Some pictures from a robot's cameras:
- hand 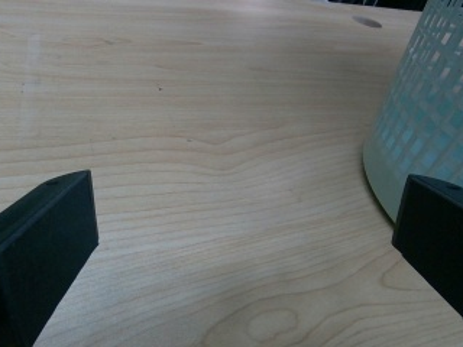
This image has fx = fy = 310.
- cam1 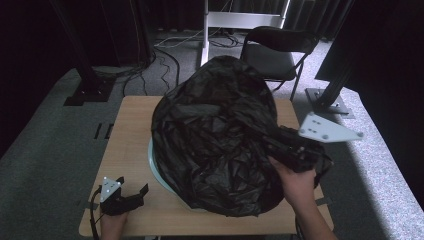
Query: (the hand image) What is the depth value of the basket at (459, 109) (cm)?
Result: 15.0 cm
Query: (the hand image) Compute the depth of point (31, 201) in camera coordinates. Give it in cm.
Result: 6.9 cm
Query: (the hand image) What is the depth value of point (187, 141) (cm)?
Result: 21.1 cm
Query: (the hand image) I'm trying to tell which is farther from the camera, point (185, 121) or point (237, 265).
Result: Point (185, 121)
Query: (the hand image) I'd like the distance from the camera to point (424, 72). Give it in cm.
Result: 17.1 cm
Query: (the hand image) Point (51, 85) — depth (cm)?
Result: 22.3 cm
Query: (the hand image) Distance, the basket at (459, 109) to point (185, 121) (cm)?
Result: 15.8 cm
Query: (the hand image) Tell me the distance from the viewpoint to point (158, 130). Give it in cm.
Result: 21.2 cm
